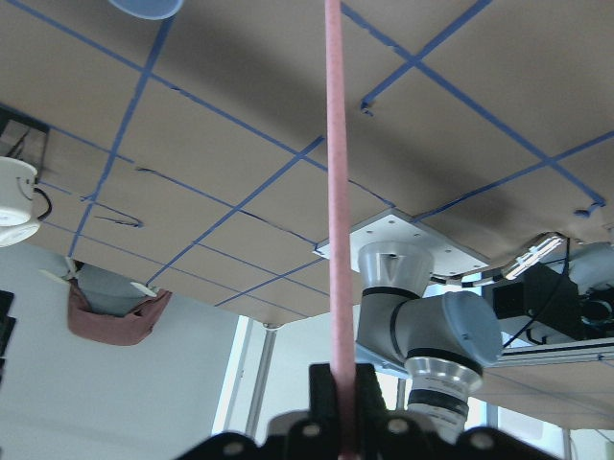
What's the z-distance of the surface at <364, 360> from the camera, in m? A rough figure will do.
0.80 m
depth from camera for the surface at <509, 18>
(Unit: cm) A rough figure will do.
42 cm
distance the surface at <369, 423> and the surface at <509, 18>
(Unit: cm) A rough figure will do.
43 cm
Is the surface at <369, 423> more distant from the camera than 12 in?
No
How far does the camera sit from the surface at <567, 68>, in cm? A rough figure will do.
46 cm
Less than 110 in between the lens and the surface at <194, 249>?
Yes
